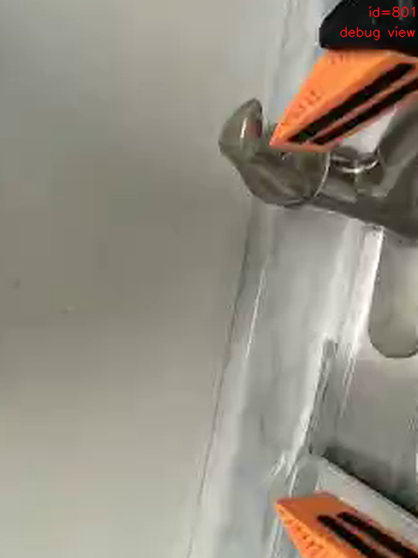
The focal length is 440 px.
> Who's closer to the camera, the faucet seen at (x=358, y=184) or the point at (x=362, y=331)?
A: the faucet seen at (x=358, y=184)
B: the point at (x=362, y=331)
A
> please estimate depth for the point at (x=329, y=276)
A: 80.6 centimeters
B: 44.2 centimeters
B
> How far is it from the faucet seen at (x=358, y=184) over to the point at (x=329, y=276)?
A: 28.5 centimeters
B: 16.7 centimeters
B
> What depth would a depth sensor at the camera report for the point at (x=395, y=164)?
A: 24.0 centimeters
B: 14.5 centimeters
A
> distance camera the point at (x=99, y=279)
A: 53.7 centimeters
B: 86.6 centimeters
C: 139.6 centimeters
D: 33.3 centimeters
D
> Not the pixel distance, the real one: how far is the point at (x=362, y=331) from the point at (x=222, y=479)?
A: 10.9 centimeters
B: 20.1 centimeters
B
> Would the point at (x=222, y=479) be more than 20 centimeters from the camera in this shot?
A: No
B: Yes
B
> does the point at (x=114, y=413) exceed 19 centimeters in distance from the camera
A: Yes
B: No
A
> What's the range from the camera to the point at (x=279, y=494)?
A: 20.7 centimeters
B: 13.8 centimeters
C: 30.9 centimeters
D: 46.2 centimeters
D
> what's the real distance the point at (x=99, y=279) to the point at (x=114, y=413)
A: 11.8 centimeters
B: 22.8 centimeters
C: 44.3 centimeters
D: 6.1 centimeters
A
